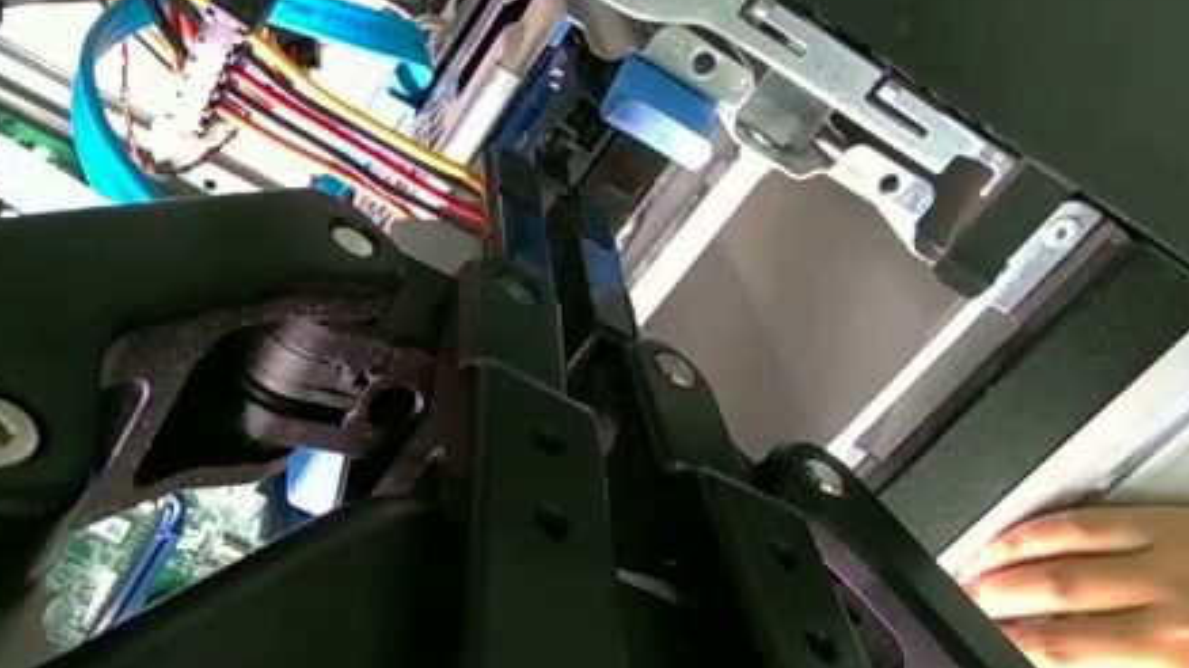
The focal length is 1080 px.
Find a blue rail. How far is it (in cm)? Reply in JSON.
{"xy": [658, 104], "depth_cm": 15.3}
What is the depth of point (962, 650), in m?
0.100
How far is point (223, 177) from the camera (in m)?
0.325
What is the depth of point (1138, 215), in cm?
14.9
